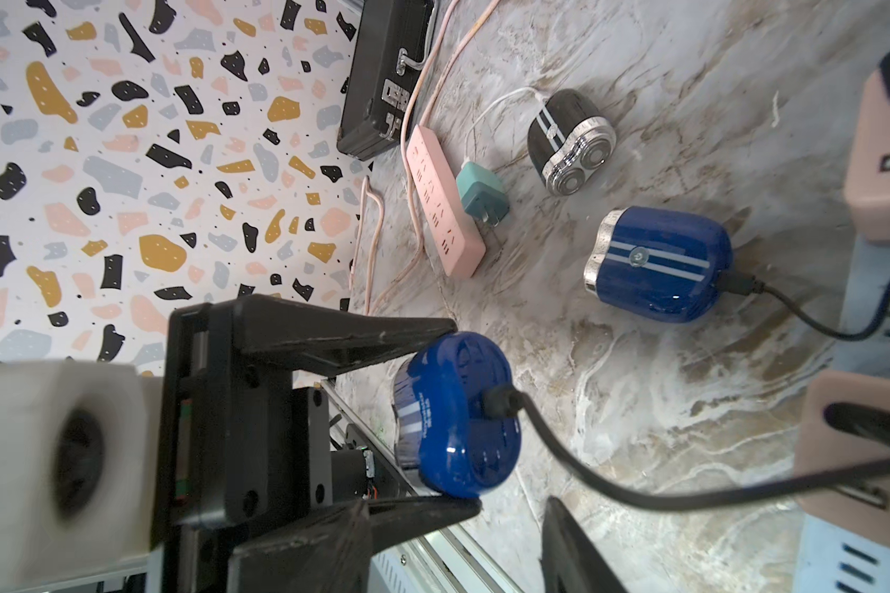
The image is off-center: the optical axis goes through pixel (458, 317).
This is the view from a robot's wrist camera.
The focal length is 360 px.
Operator: Write the position of the pink power strip relative to the camera as x, y, z, in centimeters, using the axes x right, y down, z forward.
Robot: (0.0, -7.7, 35.5)
Operator: Find the teal charger in the camera frame (x right, y down, z forward) and report its coordinates in centimeters.
Robot: (2.2, -10.7, 31.9)
